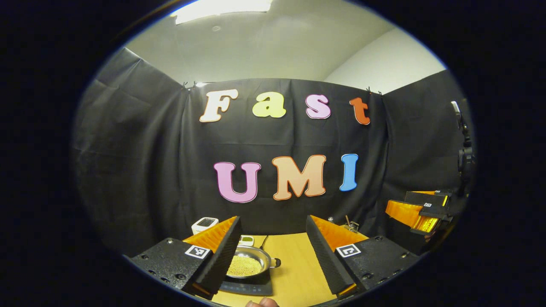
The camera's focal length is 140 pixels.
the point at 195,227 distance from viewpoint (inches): 23
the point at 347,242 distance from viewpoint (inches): 3
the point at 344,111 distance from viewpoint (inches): 33
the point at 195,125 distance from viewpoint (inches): 34
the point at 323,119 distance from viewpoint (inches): 33
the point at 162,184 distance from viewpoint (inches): 25
